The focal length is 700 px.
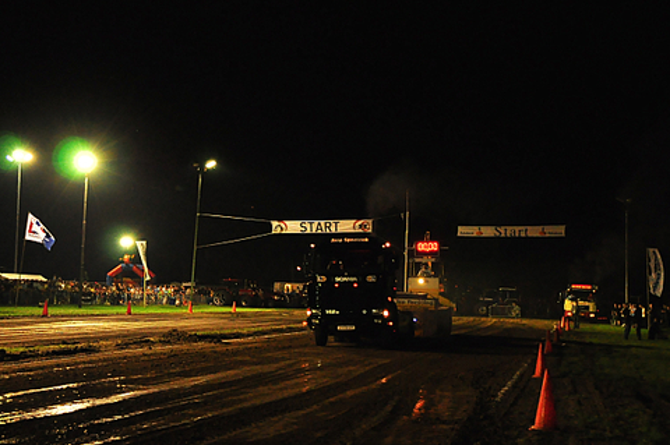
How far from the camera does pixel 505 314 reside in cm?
5727

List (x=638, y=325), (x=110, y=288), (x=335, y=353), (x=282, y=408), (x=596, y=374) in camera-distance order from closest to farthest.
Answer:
(x=282, y=408) → (x=596, y=374) → (x=335, y=353) → (x=638, y=325) → (x=110, y=288)

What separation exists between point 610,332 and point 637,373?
933 inches

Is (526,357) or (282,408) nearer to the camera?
(282,408)

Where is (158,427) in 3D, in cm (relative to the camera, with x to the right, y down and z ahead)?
(-209, 243, 821)

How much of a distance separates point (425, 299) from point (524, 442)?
16656 mm

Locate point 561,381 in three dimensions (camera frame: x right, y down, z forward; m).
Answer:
(4.64, 3.27, 14.75)

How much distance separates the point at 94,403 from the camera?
9.69 meters

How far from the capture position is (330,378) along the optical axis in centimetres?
1362

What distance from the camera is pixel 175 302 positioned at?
184 feet

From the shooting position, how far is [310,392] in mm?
11636

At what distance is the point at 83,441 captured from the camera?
7312 millimetres

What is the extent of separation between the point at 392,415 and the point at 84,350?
33.5 ft

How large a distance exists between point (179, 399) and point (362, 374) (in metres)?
5.08

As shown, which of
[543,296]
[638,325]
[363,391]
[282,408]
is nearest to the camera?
[282,408]

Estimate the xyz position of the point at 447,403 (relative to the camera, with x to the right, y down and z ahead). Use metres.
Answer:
(1.72, 2.80, 10.95)

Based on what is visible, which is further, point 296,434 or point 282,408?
point 282,408

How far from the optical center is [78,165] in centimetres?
3951

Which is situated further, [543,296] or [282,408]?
[543,296]

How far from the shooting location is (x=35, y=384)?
37.2ft

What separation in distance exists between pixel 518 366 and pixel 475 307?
50.4 metres

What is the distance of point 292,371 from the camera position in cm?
1450

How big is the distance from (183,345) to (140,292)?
36144 mm
